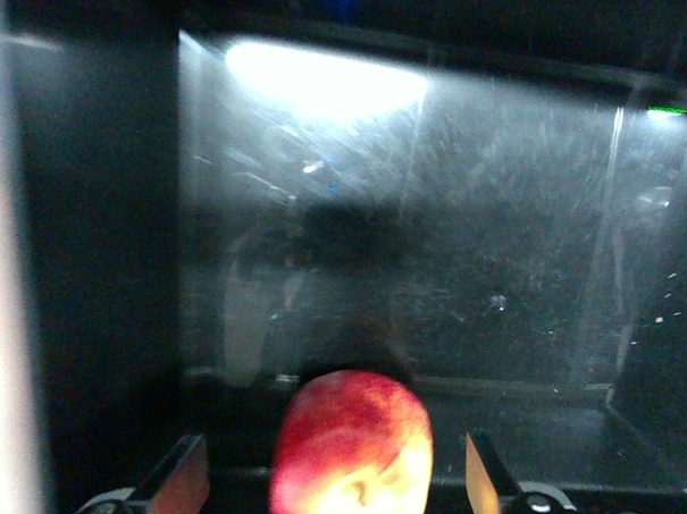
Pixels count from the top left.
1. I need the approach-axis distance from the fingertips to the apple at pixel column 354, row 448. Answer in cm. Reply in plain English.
About 0.7 cm, forward only.
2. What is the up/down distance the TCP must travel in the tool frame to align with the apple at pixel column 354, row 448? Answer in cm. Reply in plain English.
Moving 0.6 cm down aligns it.
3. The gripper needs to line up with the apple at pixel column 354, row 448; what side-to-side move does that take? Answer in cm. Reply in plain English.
Around 0.6 cm to the right.
